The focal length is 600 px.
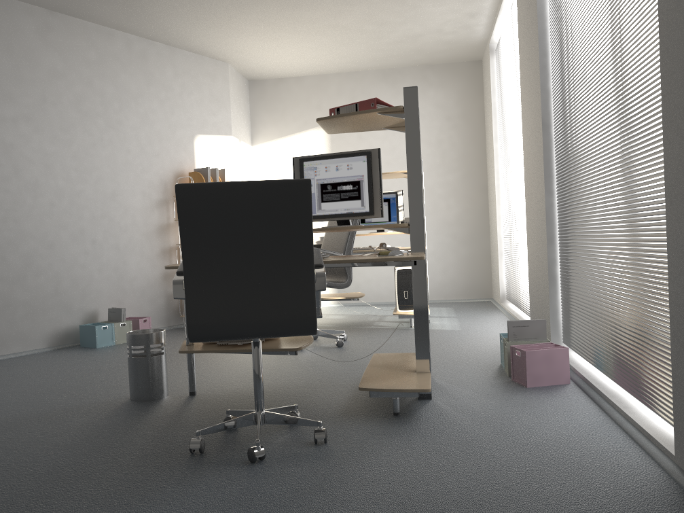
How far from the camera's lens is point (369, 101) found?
3124mm

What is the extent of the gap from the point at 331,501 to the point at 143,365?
1.74 m

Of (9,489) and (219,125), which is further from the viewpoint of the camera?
(219,125)

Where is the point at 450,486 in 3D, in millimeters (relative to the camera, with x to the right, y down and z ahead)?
(349, 744, 1949)

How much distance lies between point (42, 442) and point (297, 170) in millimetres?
1854

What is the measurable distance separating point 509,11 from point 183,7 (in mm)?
3032

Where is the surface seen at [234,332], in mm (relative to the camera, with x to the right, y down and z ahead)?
(-407, 287, 2268)

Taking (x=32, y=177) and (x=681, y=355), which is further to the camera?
(x=32, y=177)

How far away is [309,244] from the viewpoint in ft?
7.38

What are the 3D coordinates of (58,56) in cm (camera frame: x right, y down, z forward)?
(-253, -179, 537)

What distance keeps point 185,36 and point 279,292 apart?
4.74m

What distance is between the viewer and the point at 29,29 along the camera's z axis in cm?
516

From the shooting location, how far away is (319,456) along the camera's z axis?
2.28 m

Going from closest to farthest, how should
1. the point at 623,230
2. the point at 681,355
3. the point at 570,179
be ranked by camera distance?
the point at 681,355 < the point at 623,230 < the point at 570,179

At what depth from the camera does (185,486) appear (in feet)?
6.76

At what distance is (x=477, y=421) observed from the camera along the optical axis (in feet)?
8.61

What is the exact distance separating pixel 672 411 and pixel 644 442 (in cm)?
16

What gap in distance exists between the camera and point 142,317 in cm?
573

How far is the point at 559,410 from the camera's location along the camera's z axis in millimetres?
2726

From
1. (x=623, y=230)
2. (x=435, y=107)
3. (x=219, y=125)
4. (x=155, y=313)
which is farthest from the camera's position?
(x=435, y=107)

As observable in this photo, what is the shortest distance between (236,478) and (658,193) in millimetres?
1836

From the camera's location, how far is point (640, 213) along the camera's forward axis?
7.88 feet

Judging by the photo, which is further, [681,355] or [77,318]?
[77,318]
